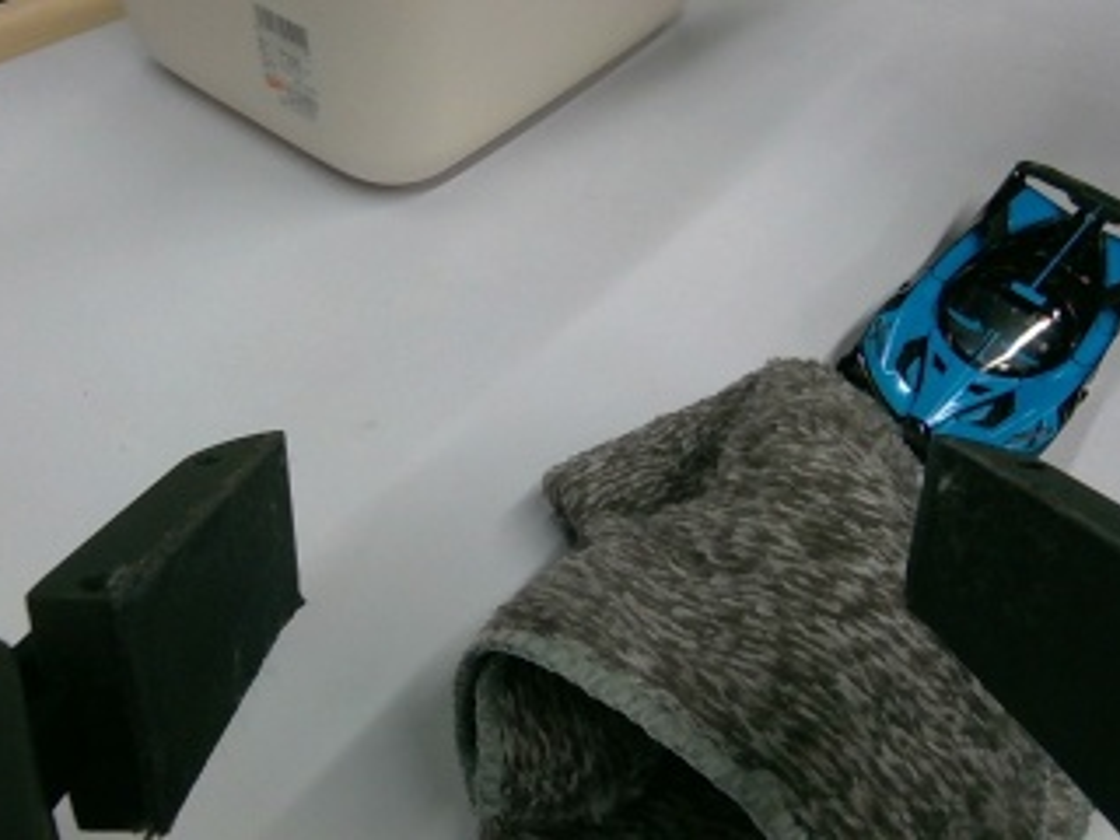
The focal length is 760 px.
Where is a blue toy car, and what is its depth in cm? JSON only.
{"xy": [985, 341], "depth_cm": 25.2}
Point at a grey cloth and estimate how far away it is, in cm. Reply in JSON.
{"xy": [712, 694], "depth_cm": 11.6}
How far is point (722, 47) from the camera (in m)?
0.393
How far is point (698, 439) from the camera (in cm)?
20.4
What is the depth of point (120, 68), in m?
0.333
